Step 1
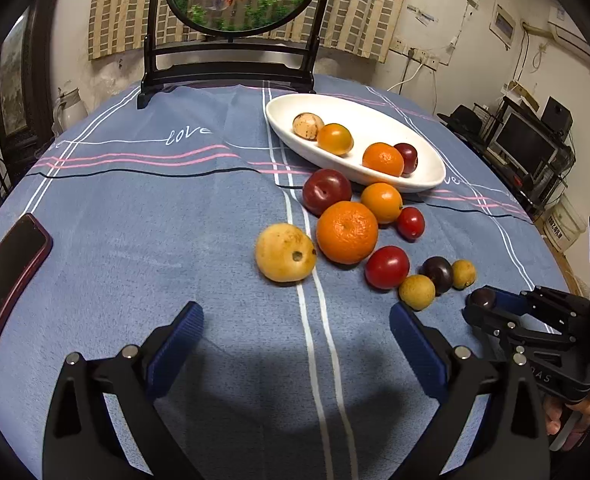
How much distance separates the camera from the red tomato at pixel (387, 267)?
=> Approximately 5.8 in
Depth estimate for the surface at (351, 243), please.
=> Approximately 6.0 in
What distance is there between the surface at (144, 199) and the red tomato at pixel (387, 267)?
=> Approximately 8.0 in
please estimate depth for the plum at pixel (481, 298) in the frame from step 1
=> Approximately 5.8 in
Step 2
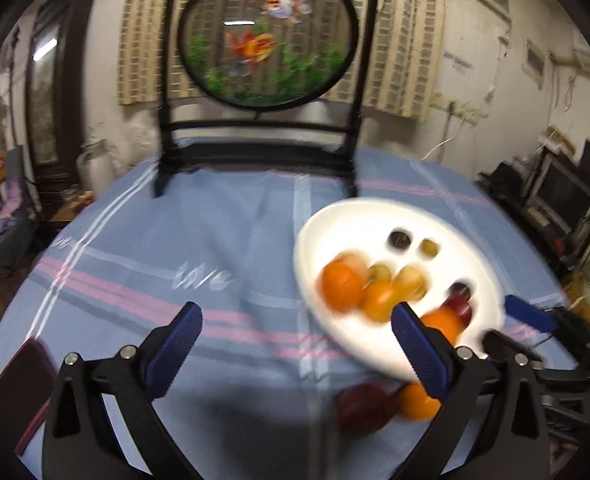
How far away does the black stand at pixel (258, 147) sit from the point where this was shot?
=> Approximately 15.3 in
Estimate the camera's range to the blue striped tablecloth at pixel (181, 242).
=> Approximately 10.2 in
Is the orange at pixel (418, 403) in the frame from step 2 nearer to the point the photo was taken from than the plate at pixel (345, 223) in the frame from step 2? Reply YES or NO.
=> YES
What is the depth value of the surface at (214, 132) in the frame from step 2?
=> Approximately 38.6 in
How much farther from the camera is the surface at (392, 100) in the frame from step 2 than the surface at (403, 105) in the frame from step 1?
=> 9.0 in
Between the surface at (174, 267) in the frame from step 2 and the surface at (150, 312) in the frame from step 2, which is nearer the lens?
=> The surface at (150, 312) in the frame from step 2
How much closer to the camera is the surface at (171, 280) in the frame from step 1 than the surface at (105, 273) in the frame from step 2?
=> 2.5 in
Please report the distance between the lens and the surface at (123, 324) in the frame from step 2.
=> Approximately 6.5 in
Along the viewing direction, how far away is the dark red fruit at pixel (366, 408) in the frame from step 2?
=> Approximately 4.6 in
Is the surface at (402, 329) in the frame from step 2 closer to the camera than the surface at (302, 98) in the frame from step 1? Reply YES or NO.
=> YES
